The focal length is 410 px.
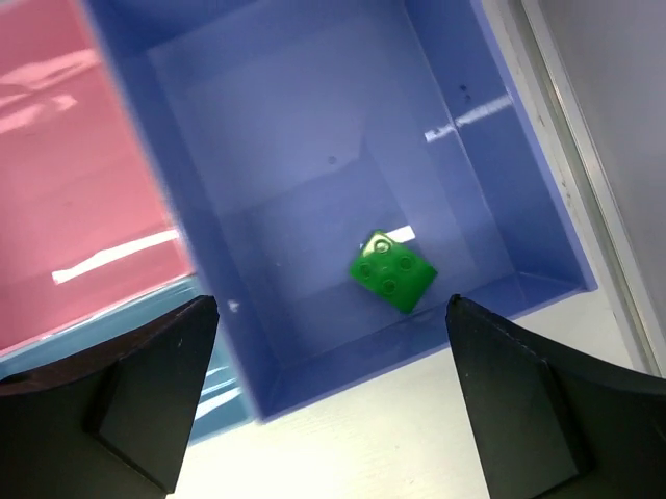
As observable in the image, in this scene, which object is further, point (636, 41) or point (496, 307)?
point (636, 41)

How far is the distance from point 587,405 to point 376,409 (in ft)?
0.693

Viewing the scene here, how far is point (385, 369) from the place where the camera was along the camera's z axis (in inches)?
7.48

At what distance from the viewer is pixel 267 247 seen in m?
0.257

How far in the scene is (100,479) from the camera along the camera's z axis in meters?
0.078

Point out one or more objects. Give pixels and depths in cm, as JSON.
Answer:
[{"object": "darker blue container", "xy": [312, 135], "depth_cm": 25.5}]

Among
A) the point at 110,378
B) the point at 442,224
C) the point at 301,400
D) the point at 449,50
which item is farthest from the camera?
the point at 442,224

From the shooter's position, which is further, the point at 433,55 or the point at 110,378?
the point at 433,55

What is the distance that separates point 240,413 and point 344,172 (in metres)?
0.149

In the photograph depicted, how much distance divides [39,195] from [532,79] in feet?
1.079

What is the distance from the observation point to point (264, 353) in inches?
9.19

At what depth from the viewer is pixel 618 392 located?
0.197 ft

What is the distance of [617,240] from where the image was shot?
272 millimetres

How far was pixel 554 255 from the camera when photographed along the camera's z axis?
20.1cm

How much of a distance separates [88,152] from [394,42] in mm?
205

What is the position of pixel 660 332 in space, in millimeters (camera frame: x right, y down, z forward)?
(224, 57, 274)

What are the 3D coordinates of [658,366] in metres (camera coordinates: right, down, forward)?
(0.220, 0.079, 0.270)

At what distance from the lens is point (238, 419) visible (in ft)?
0.647
